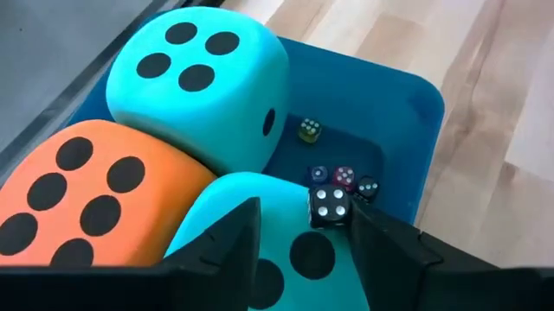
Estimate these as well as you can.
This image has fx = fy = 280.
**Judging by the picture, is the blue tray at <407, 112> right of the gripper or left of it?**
right

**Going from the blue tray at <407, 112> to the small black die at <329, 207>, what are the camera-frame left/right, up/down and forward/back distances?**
left by 57 millimeters, down by 44 millimeters, back by 65 millimeters

